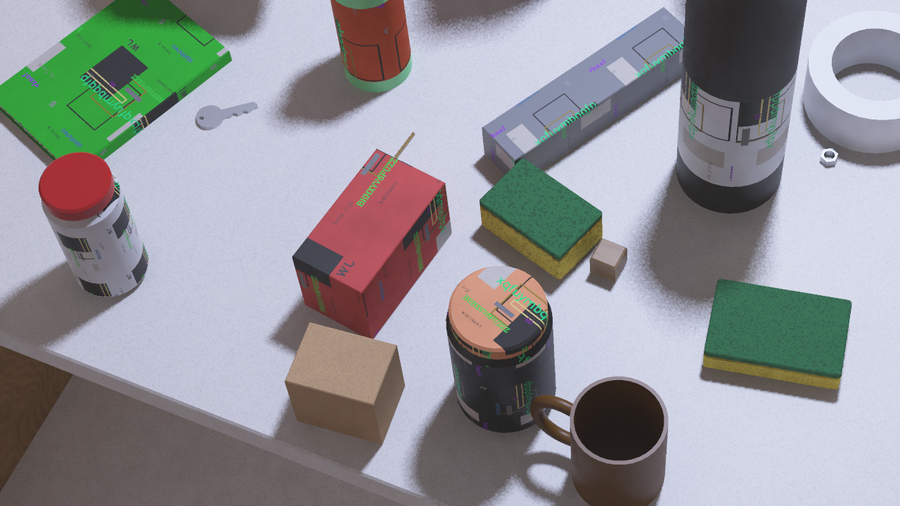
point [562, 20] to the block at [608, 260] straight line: 0.9ft
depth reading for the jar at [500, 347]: 4.3ft
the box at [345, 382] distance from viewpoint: 4.5ft
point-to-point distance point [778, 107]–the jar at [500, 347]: 1.0ft
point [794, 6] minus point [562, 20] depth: -1.0ft
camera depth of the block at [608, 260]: 4.8ft
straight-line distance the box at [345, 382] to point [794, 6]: 1.4ft
